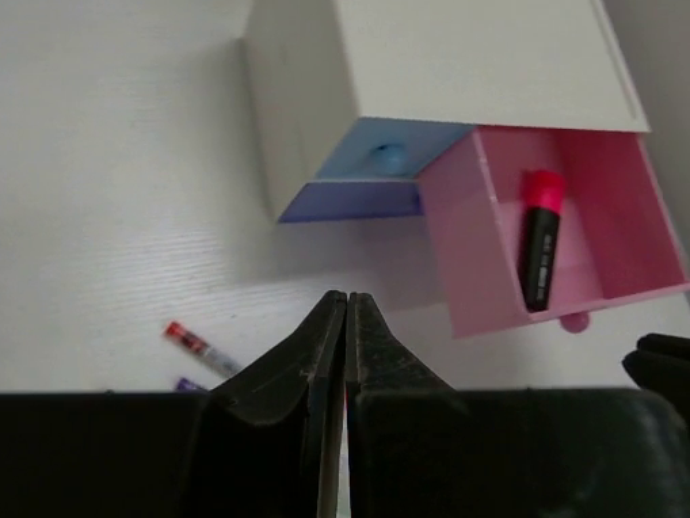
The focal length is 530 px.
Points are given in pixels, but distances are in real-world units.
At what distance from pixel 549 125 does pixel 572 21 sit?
10.1 centimetres

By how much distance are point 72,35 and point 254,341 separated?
0.25 metres

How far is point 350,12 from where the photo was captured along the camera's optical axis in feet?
0.90

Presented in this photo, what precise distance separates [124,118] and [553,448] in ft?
1.32

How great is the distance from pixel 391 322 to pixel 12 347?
0.818 ft

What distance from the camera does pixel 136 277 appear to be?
13.83 inches

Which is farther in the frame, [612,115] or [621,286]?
[621,286]

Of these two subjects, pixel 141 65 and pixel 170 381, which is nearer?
pixel 170 381

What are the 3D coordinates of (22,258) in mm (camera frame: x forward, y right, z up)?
(329, -196, 1)

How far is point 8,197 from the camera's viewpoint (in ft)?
1.10

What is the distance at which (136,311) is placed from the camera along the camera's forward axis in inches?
13.59

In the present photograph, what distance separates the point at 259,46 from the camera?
1.309 feet

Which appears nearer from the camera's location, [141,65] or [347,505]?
[347,505]

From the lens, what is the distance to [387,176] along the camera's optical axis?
0.34m

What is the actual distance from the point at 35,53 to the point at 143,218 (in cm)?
13.8

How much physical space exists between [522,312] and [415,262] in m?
0.17

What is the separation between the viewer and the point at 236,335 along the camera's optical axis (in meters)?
0.37

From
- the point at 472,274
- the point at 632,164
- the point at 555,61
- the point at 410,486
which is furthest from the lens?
the point at 632,164

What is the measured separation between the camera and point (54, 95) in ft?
1.20

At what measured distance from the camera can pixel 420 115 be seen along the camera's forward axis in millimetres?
275

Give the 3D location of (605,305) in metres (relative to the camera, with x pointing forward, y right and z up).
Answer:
(0.298, 0.149, -0.027)

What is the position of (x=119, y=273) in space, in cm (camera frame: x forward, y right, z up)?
(34.8, -14.5, -0.9)

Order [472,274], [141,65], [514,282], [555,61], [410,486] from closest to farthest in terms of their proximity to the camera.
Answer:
[410,486], [514,282], [472,274], [555,61], [141,65]
